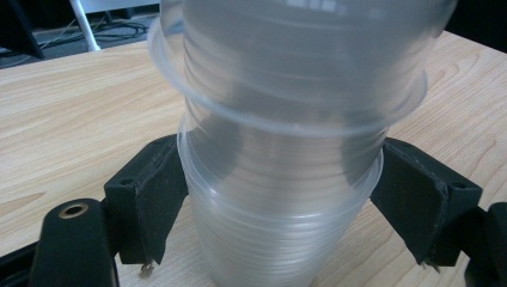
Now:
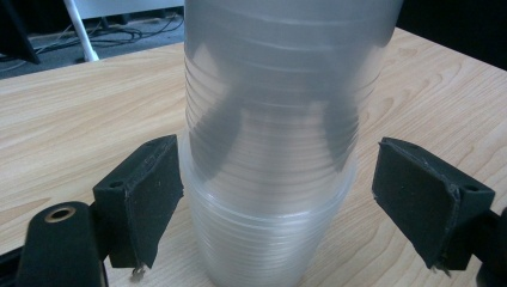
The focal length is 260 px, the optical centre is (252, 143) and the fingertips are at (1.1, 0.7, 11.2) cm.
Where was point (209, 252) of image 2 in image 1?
[213, 253]
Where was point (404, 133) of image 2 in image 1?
[418, 127]
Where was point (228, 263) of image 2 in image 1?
[234, 267]
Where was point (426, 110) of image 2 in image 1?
[443, 102]
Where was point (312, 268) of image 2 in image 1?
[325, 270]
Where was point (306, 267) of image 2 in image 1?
[318, 269]
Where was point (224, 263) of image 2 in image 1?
[229, 265]
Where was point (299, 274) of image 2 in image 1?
[311, 277]
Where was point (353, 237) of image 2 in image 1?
[368, 236]
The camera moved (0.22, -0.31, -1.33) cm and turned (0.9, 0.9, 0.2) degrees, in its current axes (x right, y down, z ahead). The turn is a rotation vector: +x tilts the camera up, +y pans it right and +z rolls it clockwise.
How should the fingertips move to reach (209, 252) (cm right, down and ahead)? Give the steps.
In image 1: (213, 253)
Lens distortion: small
Corrected for the turn = (213, 253) rotated by (-0.9, -0.9, -0.2) degrees = (209, 258)
Disparity in y = 258 − 252 = 6 px, too small to triangulate
Depth by eye ≈ 12.6 cm
Right of the camera = (x − centre x) × depth ÷ focal length = (209 − 252) × 12.6 ÷ 260 = -2.1 cm
Down from the camera = (y − centre y) × depth ÷ focal length = (252 − 143) × 12.6 ÷ 260 = 5.3 cm
From the fingertips = (right, down, depth) − fingertips = (-2.1, 5.3, 12.6) − (1.1, 0.7, 11.2) = (-3.2, 4.6, 1.4) cm
Between the fingers? no
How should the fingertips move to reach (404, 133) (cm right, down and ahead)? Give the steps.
In image 1: (418, 127)
Lens distortion: small
Corrected for the turn = (418, 127) rotated by (-0.9, -0.9, -0.2) degrees = (412, 131)
Disparity in x = 412 − 404 = 8 px, too small to triangulate
Depth by eye ≈ 26.2 cm
Right of the camera ≈ 15.5 cm
Down from the camera ≈ -1.0 cm
From the fingertips = (right, down, depth) − fingertips = (15.5, -1.0, 26.2) − (1.1, 0.7, 11.2) = (14.4, -1.7, 15.0) cm
Between the fingers? no
